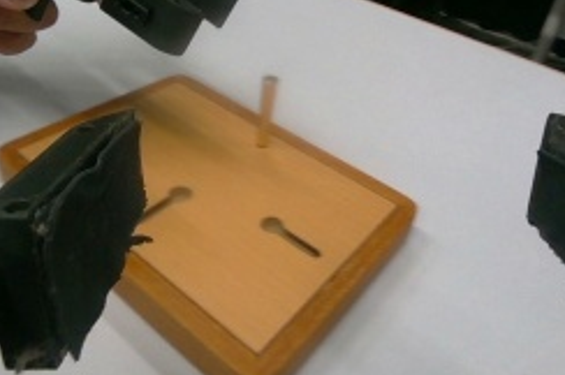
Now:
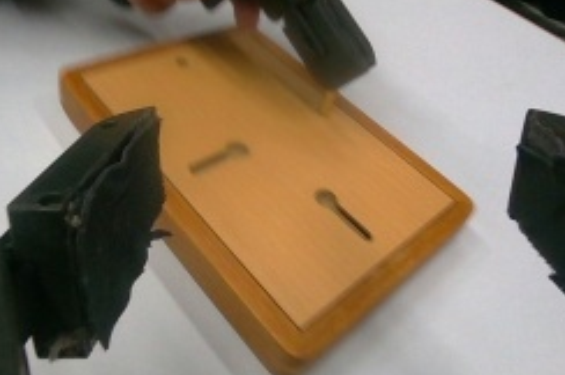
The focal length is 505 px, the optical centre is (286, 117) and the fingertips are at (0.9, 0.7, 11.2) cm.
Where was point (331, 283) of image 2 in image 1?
[284, 304]
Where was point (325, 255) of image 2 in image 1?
[275, 278]
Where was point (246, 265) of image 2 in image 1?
[197, 300]
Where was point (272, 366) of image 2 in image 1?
out of view
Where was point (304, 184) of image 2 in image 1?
[248, 214]
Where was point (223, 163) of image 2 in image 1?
[166, 208]
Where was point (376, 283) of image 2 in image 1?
[328, 296]
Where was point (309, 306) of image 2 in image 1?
[264, 330]
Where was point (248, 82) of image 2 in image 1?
[184, 128]
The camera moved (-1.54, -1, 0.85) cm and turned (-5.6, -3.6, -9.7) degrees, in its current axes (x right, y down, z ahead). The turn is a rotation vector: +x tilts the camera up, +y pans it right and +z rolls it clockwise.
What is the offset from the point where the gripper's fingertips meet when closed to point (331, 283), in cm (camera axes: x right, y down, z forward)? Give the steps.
In image 1: (284, 304)
Lens distortion: small
Without the rotation = (284, 304) rotated by (5.6, 3.6, 9.7) degrees = (289, 250)
Shift in x = 289 − 331 = -42 px
Pixels from centre = 289 − 286 = 3 px
Depth = (focal length × move right − pixels from centre × move ahead) / shift = (505 × (-1.54) − 3 × 0.85) / (-42) = (-777.7 − 2.55) / (-42) = -780.25 / (-42) = 18.6 cm
Right of the camera = (x − centre x) × depth / focal length = (331 − 286) × 18.6 / 505 = 1.7 cm
Down from the camera = (y − centre y) × depth / focal length = (283 − 117) × 18.6 / 505 = 6.1 cm
Offset = (right, down, depth) − fingertips = (1.7, 6.1, 18.6) − (0.9, 0.7, 11.2) = (0.8, 5.4, 7.4) cm
Is that point where the fingertips would close? no
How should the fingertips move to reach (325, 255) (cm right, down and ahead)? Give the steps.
In image 1: (275, 278)
Lens distortion: small
Without the rotation = (275, 278) rotated by (5.6, 3.6, 9.7) degrees = (284, 224)
Shift in x = 284 − 325 = -41 px
Pixels from centre = 284 − 286 = -2 px
Depth = (focal length × move right − pixels from centre × move ahead) / shift = (505 × (-1.54) − (-2) × 0.85) / (-41) = (-777.7 − (-1.7)) / (-41) = -776 / (-41) = 18.9 cm
Right of the camera = (x − centre x) × depth / focal length = (325 − 286) × 18.9 / 505 = 1.5 cm
Down from the camera = (y − centre y) × depth / focal length = (255 − 117) × 18.9 / 505 = 5.2 cm
Offset = (right, down, depth) − fingertips = (1.5, 5.2, 18.9) − (0.9, 0.7, 11.2) = (0.6, 4.5, 7.7) cm
Is that point where the fingertips would close? no
